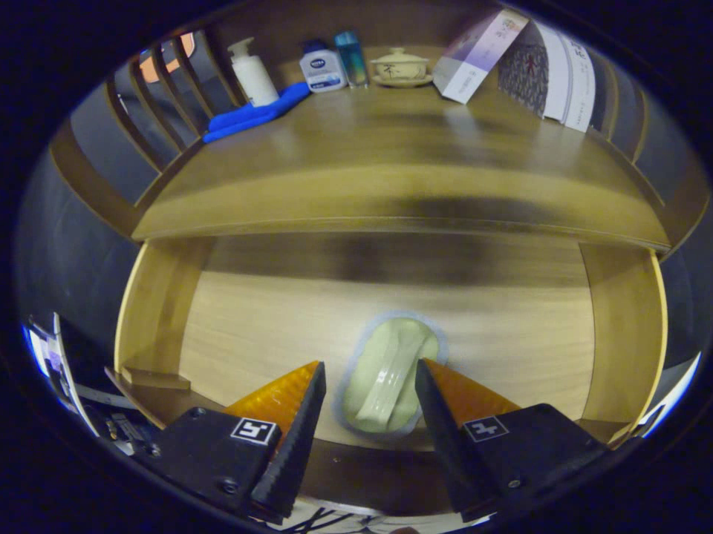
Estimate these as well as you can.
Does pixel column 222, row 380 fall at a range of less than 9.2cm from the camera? No.
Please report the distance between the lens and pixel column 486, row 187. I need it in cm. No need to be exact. Pixel column 486, row 187 lies at roughly 12cm from the camera.
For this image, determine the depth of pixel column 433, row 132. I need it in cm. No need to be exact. Pixel column 433, row 132 lies at roughly 16cm from the camera.
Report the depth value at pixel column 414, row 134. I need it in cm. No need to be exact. The depth at pixel column 414, row 134 is 16cm.
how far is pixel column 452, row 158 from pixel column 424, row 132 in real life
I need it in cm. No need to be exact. The straight-line distance between pixel column 424, row 132 and pixel column 452, row 158 is 5cm.
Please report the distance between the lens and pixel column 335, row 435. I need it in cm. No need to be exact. Pixel column 335, row 435 is at a depth of 17cm.
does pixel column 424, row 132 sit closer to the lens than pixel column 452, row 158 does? No.
